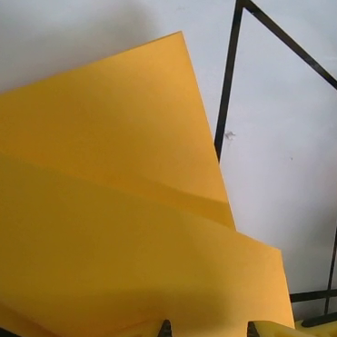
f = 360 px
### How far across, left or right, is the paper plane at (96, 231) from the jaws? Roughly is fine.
left by 1 inch

